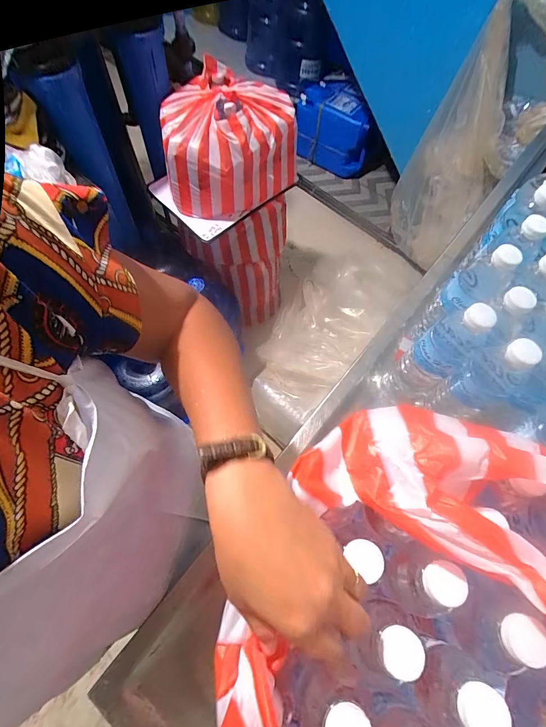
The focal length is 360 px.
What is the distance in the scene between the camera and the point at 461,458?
274 millimetres

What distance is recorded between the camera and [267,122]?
959 millimetres

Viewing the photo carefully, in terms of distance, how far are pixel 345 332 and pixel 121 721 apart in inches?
38.99

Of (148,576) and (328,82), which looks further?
(328,82)

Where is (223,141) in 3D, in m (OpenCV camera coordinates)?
(-0.125, -0.563, 0.910)

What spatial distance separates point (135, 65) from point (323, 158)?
4.982ft

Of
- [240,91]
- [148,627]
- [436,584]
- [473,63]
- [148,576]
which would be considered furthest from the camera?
[473,63]

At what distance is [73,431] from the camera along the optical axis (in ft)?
0.747

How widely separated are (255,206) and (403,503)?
3.259 ft

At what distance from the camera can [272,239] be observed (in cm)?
124.0

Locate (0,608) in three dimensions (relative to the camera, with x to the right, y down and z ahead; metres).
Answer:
(-0.154, 0.139, 0.203)

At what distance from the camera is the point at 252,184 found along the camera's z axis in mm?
1010

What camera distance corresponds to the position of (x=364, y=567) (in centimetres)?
27.9

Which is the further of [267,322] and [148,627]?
[267,322]

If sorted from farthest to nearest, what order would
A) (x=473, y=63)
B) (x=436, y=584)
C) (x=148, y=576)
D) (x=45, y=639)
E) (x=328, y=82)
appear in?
(x=328, y=82)
(x=473, y=63)
(x=148, y=576)
(x=436, y=584)
(x=45, y=639)

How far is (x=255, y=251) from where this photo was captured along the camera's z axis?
1244 millimetres

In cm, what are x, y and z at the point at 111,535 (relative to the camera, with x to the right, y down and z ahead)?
(-12.3, 13.2, 27.4)

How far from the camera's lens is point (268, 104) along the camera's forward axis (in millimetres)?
970

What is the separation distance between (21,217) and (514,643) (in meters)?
0.445

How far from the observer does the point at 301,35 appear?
1984 millimetres

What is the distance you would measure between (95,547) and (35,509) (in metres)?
0.062

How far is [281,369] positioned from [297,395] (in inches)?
3.83
